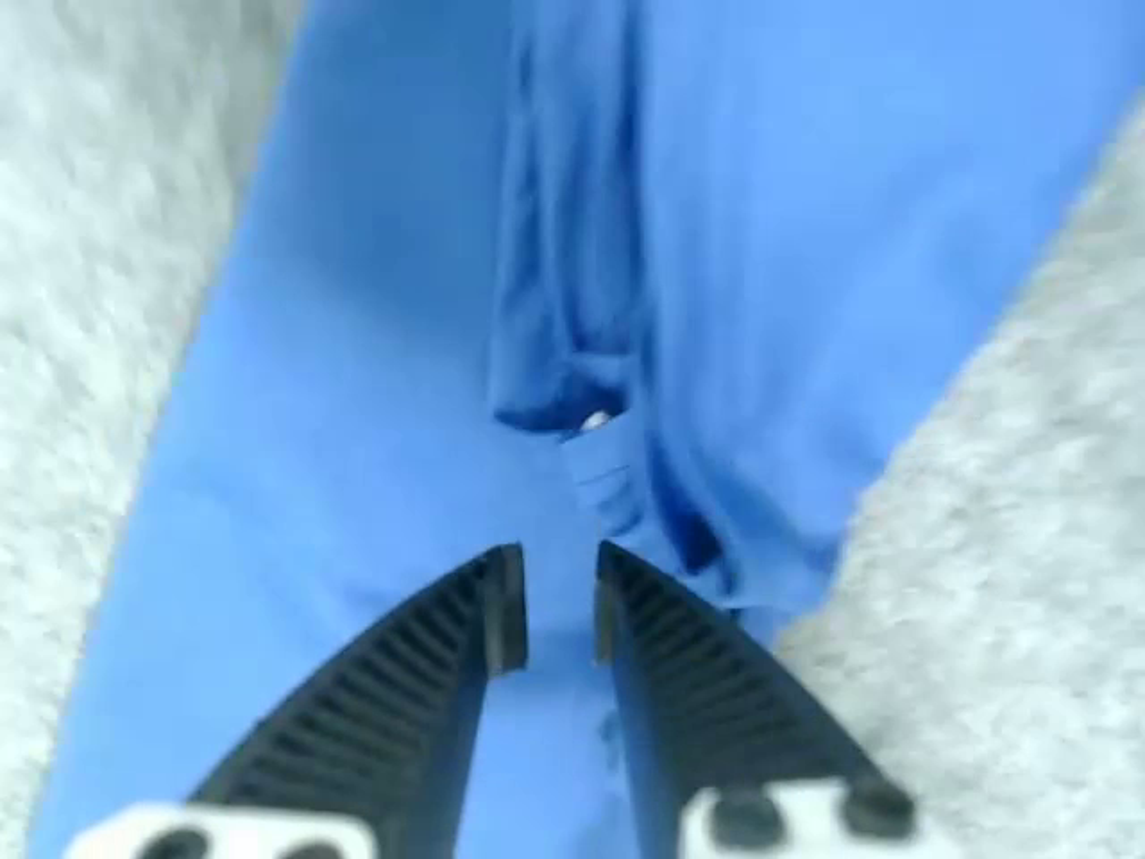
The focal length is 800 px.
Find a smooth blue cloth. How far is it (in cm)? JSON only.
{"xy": [764, 213], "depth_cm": 13.4}
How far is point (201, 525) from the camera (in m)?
0.18
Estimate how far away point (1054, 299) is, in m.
0.16
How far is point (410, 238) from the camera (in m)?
0.16
